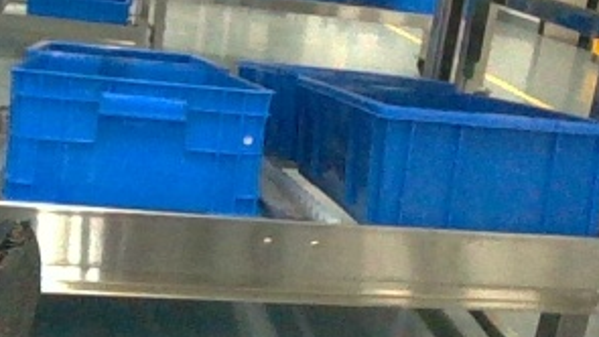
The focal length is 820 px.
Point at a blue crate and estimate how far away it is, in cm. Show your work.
Pixel: (96, 108)
Edges: (11, 119), (263, 137)
Size in the image = √((263 - 11)² + (137 - 119)²) = 253 px
Actual size ≈ 29.8 cm
Depth = focal length × actual size / size in the image = 820 × 29.8 / 253 = 96.6 cm
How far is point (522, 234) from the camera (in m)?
1.083
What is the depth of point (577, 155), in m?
1.109
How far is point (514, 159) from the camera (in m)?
1.092
